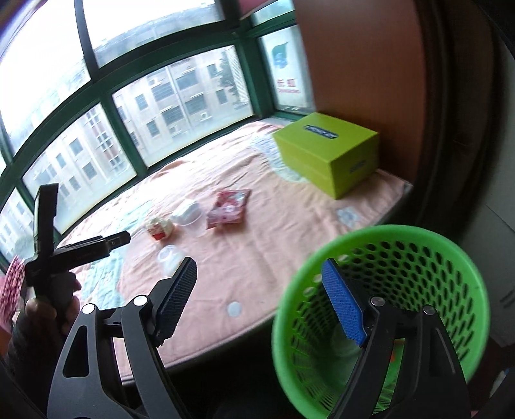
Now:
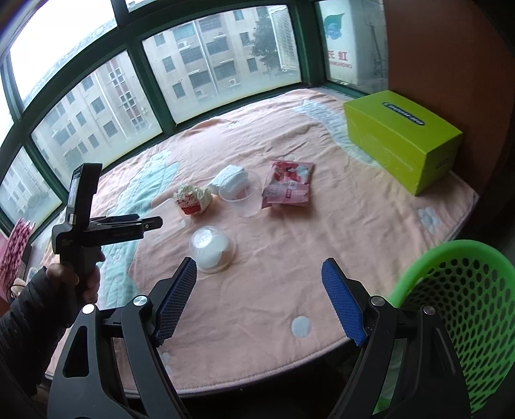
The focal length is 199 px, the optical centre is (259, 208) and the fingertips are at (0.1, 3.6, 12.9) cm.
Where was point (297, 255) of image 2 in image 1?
[232, 259]
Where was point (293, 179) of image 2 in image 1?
[232, 203]
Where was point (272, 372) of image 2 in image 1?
[215, 344]
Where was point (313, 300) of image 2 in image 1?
[243, 289]
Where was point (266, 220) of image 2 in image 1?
[212, 237]
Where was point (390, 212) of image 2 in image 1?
[309, 217]
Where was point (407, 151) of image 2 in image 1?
[318, 164]
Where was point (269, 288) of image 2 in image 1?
[212, 284]
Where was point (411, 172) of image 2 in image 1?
[326, 180]
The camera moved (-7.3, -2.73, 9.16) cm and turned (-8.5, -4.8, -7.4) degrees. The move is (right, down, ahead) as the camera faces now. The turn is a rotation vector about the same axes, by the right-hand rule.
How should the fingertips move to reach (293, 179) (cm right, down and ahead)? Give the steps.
In image 1: (232, 203)
Lens distortion: small
Without the rotation = (232, 203) rotated by (8.5, 4.8, 7.4) degrees = (251, 171)
Parallax in x = 251 − 293 = -42 px
Pixels from centre = 251 − 259 = -8 px
Depth = (focal length × move right − pixels from centre × move ahead) / parallax = (199 × (-7.3) − (-8) × 9.16) / (-42) = (-1452.7 − (-73.28)) / (-42) = -1379.42 / (-42) = 32.8 cm
Right of the camera ≈ 5.8 cm
Down from the camera ≈ -4.9 cm
From the fingertips = (right, down, depth) − fingertips = (5.8, -4.9, 32.8) − (0.1, 3.6, 12.9) = (5.7, -8.5, 19.9) cm
Between the fingers? no
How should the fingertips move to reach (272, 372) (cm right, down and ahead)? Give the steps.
In image 1: (215, 344)
Lens distortion: too large to triangulate
Depth ≈ 15.2 cm
Right of the camera ≈ 1.4 cm
Down from the camera ≈ 16.8 cm
From the fingertips = (right, down, depth) − fingertips = (1.4, 16.8, 15.2) − (0.1, 3.6, 12.9) = (1.3, 13.2, 2.3) cm
Between the fingers? no
